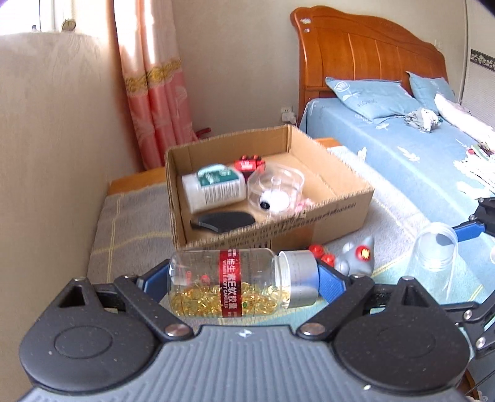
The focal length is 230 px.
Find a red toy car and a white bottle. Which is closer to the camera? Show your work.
Red toy car: at (249, 164), depth ≈ 38.8 cm
White bottle: at (213, 187), depth ≈ 30.7 cm
Compare the depths: 30.7 < 38.8
Closer: white bottle
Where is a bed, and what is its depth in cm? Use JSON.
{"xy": [402, 148], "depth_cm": 75.1}
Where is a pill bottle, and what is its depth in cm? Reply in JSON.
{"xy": [238, 283], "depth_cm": 12.1}
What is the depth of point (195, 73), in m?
1.16
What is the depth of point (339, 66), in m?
1.15
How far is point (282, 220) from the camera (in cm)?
23.3
